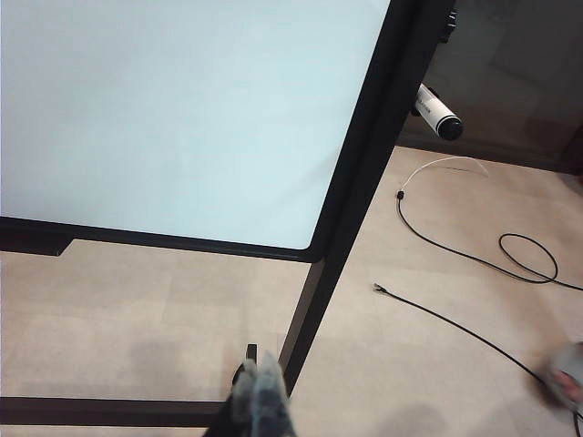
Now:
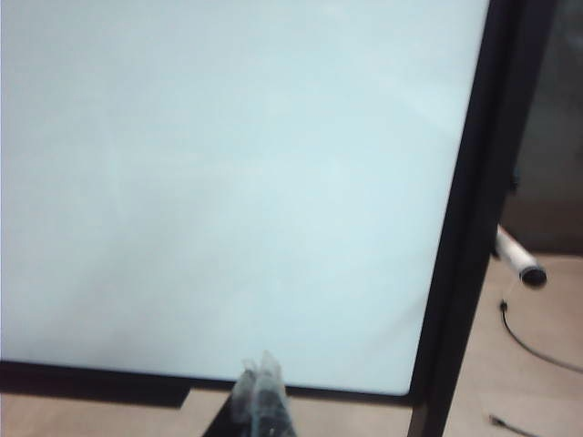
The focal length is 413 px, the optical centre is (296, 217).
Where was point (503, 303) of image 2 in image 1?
[400, 191]
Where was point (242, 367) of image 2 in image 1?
[138, 218]
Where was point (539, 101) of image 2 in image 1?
out of view
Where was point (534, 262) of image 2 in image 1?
[452, 113]
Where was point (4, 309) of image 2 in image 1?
out of view
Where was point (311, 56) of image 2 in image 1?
out of view
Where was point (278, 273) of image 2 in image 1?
[180, 113]
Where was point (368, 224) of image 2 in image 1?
[287, 63]
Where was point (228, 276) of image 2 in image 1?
[118, 111]
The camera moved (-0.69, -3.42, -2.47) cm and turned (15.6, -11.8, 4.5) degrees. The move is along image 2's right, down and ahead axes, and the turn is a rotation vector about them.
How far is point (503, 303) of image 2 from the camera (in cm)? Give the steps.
In image 1: (400, 191)
Lens distortion: small
Without the rotation = (400, 191) rotated by (-15.6, 11.8, -4.5) degrees = (502, 295)
Shift in y = 295 - 303 = -8 px, too small to triangulate
Depth: about 171.5 cm
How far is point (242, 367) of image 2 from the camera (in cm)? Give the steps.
In image 1: (138, 218)
Lens distortion: small
Without the rotation = (138, 218) rotated by (-15.6, 11.8, -4.5) degrees = (231, 340)
Shift in y = 340 - 367 = -27 px
Pixels from centre = 340 - 217 = 123 px
Depth = (focal length * move down - pixels from centre * move ahead) / shift = (413 * (-3.42) - 123 * (-2.47)) / (-27) = (-1412.46 - (-303.81)) / (-27) = -1108.65 / (-27) = 41.1 cm
